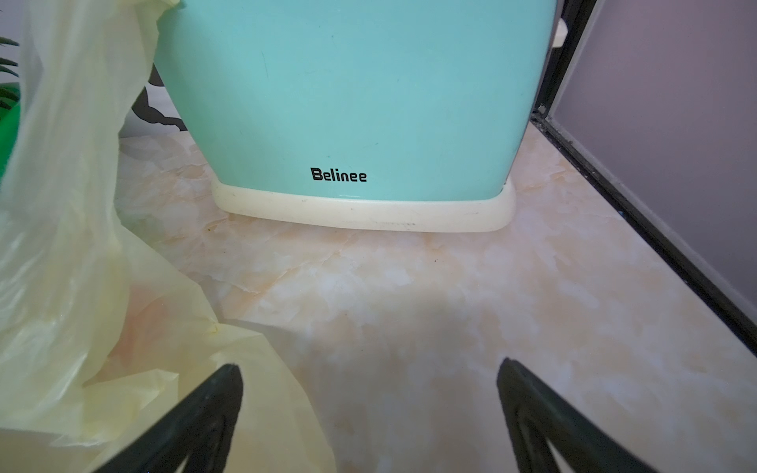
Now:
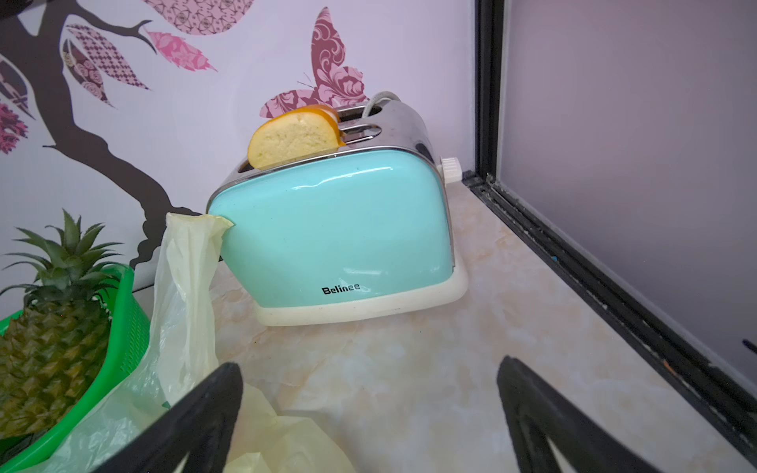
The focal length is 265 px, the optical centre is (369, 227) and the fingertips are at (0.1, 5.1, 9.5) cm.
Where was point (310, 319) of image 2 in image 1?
[288, 214]
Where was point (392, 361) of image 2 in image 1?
[391, 288]
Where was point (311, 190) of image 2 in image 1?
out of view
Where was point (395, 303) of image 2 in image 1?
[410, 215]
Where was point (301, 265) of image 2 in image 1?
[282, 120]
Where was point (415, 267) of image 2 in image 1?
[457, 170]
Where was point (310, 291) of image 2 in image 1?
[292, 170]
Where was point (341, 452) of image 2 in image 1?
[299, 388]
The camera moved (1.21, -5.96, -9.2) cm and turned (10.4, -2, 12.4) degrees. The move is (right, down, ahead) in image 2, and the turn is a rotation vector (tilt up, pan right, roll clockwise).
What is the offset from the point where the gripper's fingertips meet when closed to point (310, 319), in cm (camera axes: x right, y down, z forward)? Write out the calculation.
In image 1: (288, 214)
Lens distortion: small, but non-square pixels can throw off triangulation
Estimated depth ~ 31.9 cm
Right of the camera ~ -7.0 cm
Down from the camera ~ 10.3 cm
Offset = (right, down, depth) - fingertips = (-7.0, 10.3, 31.9) - (0.1, 5.1, 9.5) = (-7.1, 5.2, 22.4) cm
Between the fingers? no
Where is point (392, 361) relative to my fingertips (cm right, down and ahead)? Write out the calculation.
In image 1: (391, 288)
Lens distortion: small
Without the rotation = (391, 288) rotated by (-10.4, 2, -12.4) degrees = (421, 334)
Parallax in x = 421 - 392 = 29 px
Pixels from centre = 421 - 369 = 52 px
Depth = (focal length * move right - pixels from centre * move ahead) / parallax = (265 * 1.21 - 52 * (-9.2)) / 29 = (320.65 - (-478.4)) / 29 = 799.05 / 29 = 27.6 cm
Right of the camera ~ 2.4 cm
Down from the camera ~ 13.1 cm
Offset = (right, down, depth) - fingertips = (2.4, 13.1, 27.6) - (0.1, 5.1, 9.5) = (2.3, 8.0, 18.1) cm
Between the fingers? no
